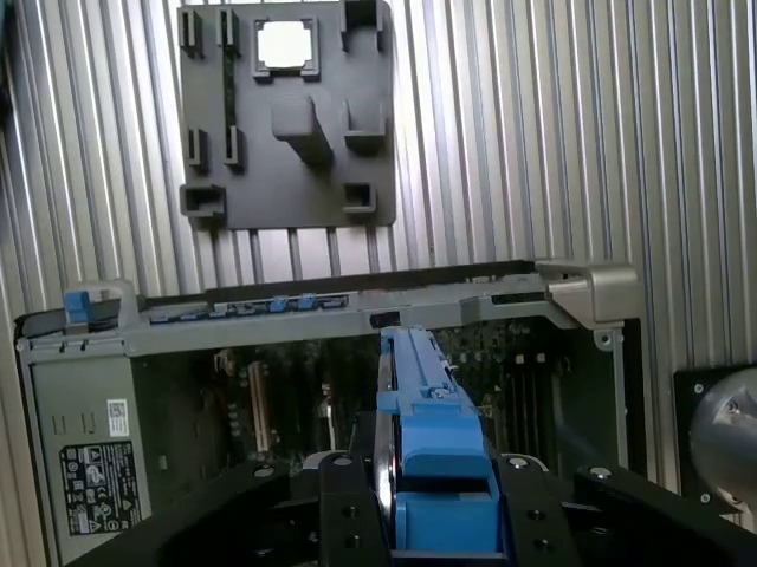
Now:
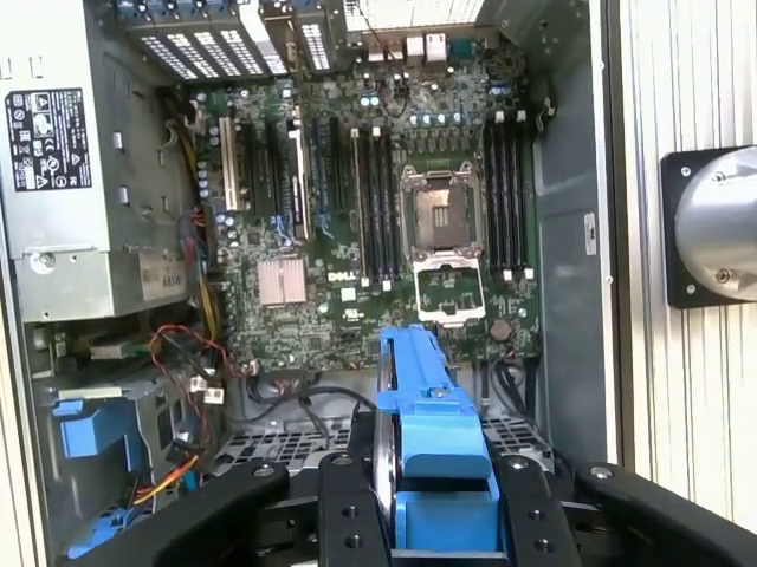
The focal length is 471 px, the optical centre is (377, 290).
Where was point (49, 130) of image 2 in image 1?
[101, 479]
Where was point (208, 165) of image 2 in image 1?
[238, 405]
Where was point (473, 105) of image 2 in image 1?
[493, 341]
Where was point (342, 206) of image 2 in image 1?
hidden
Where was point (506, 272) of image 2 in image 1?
hidden
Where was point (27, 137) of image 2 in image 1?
[81, 486]
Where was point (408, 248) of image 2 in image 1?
hidden
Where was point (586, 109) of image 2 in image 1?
[608, 420]
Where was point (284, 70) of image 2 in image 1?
hidden
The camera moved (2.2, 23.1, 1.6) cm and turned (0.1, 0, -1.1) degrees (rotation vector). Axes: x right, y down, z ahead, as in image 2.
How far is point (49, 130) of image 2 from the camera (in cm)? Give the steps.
Same point in image 1: (101, 479)
Lens distortion: small
Without the rotation = (101, 479) rotated by (-0.1, 0, 1.1) degrees = (97, 475)
Parallax in y = 475 - 130 = 345 px
Pixels from centre = 475 - 290 = 185 px
Depth = (focal length * move down - pixels from centre * move ahead) / parallax = (471 * 23.1 - 185 * 1.6) / 345 = (10880.1 - 296) / 345 = 10584.1 / 345 = 30.7 cm
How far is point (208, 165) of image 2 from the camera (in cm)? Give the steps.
Same point in image 1: (238, 405)
Lens distortion: small
Without the rotation = (238, 405) rotated by (-0.1, 0, 1.1) degrees = (236, 403)
Parallax in y = 403 - 165 = 238 px
Pixels from centre = 403 - 290 = 113 px
Depth = (focal length * move down - pixels from centre * move ahead) / parallax = (471 * 23.1 - 113 * 1.6) / 238 = (10880.1 - 180.8) / 238 = 10699.3 / 238 = 45.0 cm
